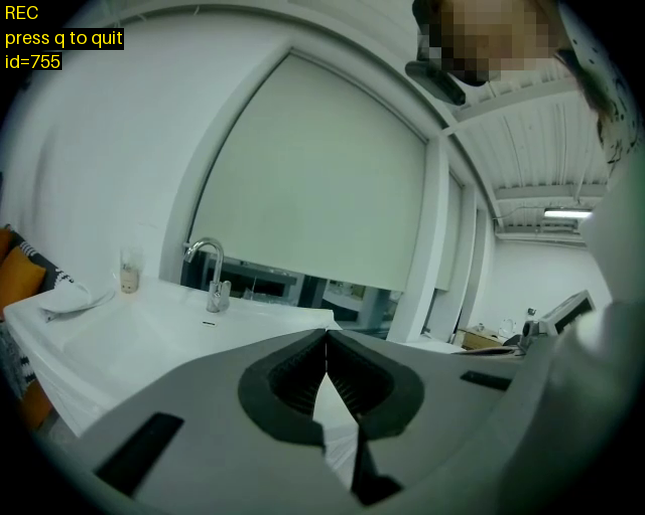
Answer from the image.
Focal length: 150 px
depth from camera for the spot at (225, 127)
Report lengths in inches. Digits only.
21
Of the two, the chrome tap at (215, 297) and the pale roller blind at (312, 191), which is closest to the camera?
chrome tap
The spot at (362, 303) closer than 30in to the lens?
no
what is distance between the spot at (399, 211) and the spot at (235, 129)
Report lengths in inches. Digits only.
48
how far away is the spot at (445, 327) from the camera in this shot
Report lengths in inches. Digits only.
61
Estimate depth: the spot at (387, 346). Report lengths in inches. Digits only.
3
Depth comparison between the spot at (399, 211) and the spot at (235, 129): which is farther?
spot at (399, 211)
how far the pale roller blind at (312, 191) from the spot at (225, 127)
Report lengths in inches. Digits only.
23
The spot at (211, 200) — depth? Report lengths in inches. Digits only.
24
